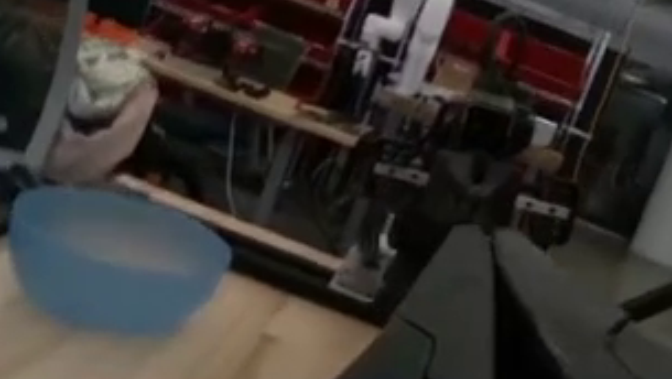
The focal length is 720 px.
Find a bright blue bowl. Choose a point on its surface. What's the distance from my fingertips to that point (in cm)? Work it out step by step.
Where the fingertips would meet: at (501, 266), depth ≈ 11.0 cm
Bright blue bowl: at (124, 280), depth ≈ 52.0 cm
Ahead = object depth - fingertip depth = 52.0 - 11.0 = 41.0 cm
Right of the fingertips ≈ -23.7 cm
Down from the fingertips ≈ 8.2 cm
Distance = √(ahead² + right² + down²) = √(41.0² + (-23.7)² + 8.2²) = 48.1 cm
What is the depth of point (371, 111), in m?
3.062
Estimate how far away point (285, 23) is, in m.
3.703
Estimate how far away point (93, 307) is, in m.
0.522
